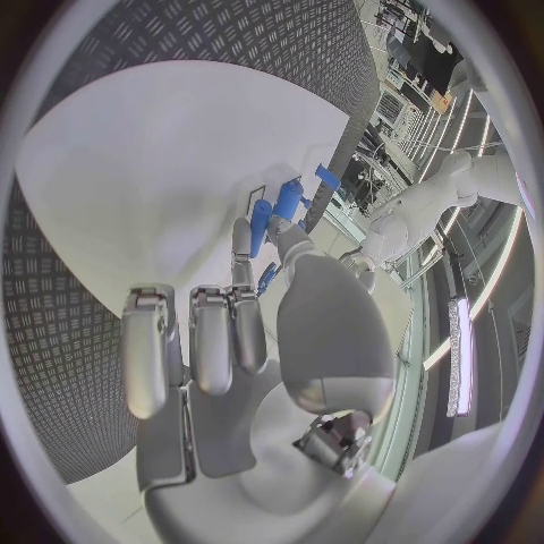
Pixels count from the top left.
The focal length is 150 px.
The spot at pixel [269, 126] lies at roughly 10cm from the camera.
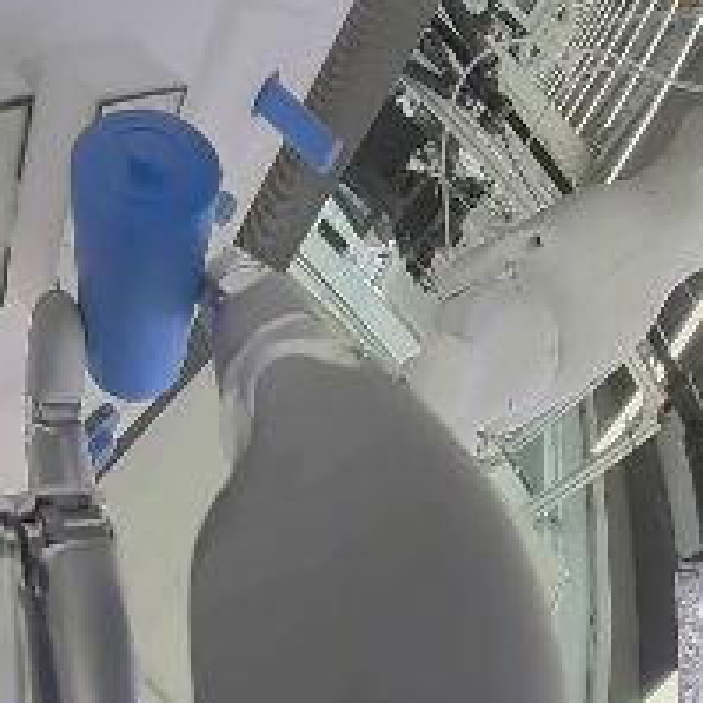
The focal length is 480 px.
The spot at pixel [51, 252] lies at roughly 13cm from the camera.
